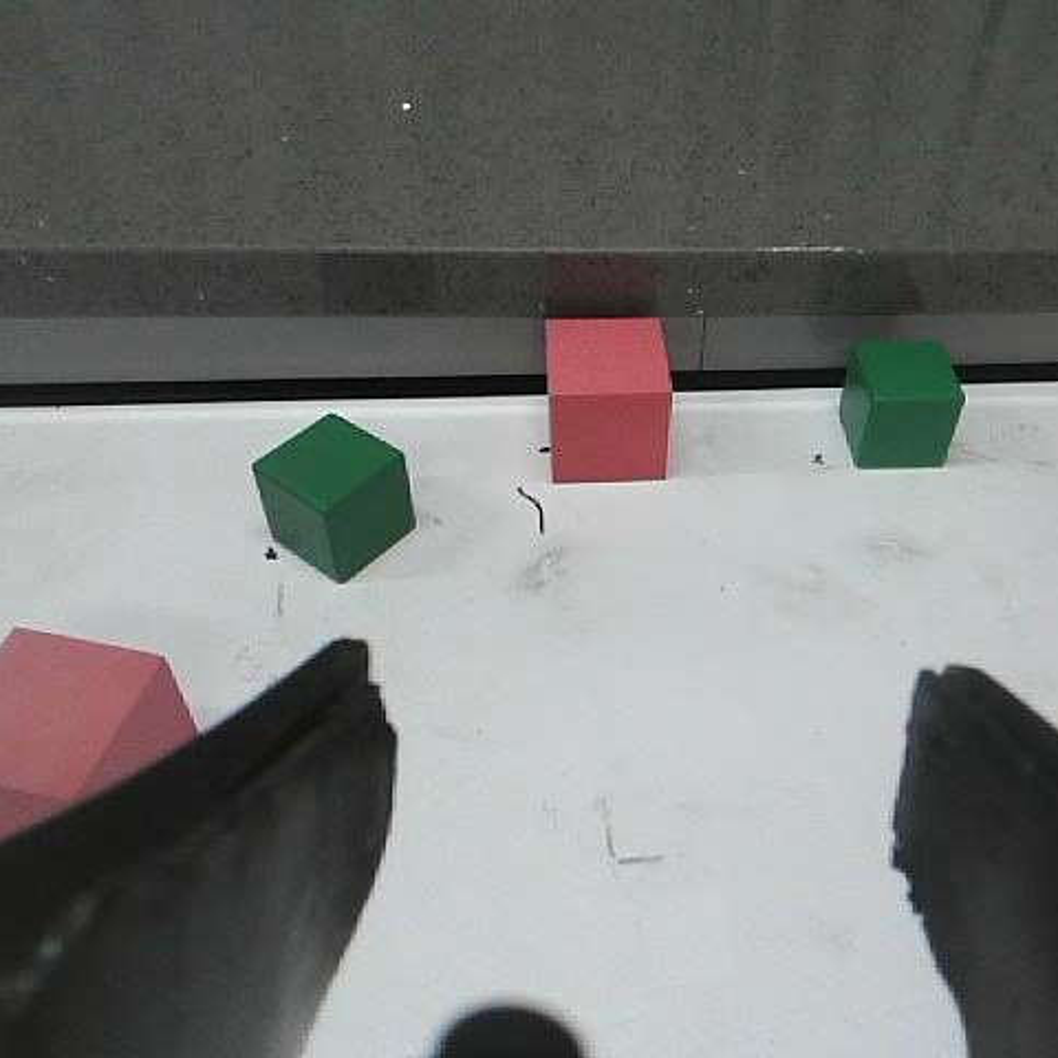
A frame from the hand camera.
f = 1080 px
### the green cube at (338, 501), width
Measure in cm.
7.0 cm

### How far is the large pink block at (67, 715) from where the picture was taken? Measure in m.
0.376 m

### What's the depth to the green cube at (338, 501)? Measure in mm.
472 mm

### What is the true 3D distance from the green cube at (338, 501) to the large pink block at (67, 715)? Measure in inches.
5.4 in

